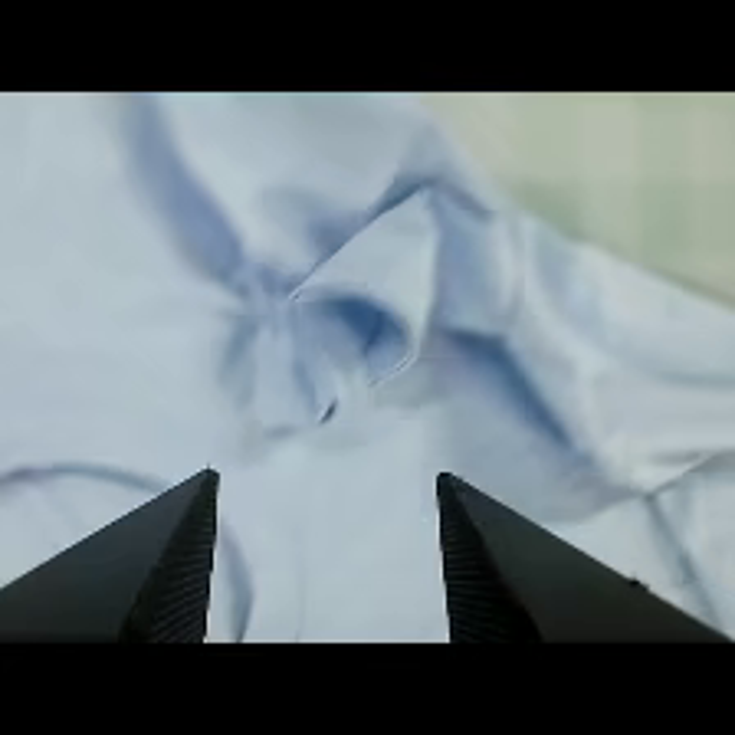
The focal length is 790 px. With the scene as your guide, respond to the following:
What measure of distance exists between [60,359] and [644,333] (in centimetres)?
28.5

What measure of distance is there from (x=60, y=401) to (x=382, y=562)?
0.490ft

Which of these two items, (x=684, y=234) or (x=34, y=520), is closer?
(x=34, y=520)

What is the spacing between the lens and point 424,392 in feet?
1.11

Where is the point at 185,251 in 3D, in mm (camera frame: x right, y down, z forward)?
(-56, -46, 282)

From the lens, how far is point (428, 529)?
346 millimetres

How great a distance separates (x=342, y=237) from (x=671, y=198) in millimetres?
194

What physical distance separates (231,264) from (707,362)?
0.28 metres

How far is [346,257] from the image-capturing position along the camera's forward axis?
314 millimetres

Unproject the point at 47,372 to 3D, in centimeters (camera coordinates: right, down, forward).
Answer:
(-9.8, -0.3, 26.2)

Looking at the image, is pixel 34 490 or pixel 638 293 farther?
pixel 638 293

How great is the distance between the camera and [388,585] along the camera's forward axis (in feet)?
1.11

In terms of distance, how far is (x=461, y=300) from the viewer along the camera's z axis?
34.3cm

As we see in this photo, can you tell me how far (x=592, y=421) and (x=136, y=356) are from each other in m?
0.23

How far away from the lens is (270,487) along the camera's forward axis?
0.30 meters

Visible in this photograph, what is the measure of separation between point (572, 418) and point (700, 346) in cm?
10.0

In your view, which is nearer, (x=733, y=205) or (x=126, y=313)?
(x=126, y=313)

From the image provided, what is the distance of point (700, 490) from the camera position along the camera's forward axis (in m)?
0.43

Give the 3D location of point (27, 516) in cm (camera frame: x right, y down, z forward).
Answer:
(-10.6, 4.6, 26.7)

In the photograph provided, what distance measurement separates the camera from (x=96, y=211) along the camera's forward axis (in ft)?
0.87

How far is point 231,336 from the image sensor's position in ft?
0.96
